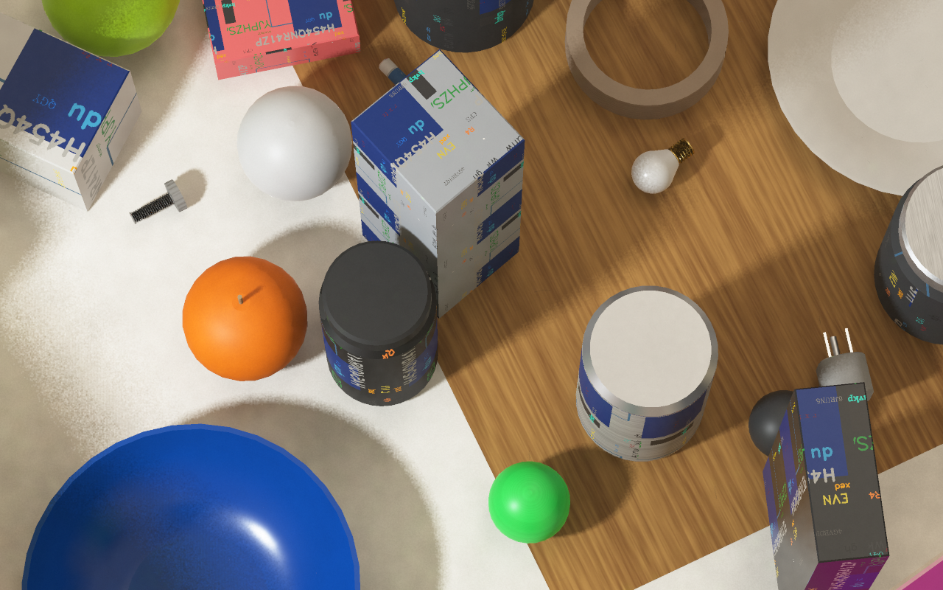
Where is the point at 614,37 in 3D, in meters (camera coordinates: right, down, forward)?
(0.086, -0.153, 1.861)

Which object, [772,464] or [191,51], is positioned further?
[191,51]

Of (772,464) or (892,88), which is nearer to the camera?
(772,464)

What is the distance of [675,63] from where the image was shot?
6.089 feet

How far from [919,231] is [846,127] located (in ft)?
0.442

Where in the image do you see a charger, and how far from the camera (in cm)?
(843, 366), 176.4 cm

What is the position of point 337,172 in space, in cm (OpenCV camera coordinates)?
(-7.7, -7.0, 179.3)

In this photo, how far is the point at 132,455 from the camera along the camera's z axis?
1.745m

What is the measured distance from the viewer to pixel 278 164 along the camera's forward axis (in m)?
1.776

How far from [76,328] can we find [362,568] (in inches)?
8.65

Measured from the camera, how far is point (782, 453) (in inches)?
66.27

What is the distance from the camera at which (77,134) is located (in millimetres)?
1770

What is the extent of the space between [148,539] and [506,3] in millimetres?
369

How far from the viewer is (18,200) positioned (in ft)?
6.005

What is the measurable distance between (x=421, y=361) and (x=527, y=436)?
0.091 m

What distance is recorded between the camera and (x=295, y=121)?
1774 mm

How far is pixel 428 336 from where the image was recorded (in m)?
1.707
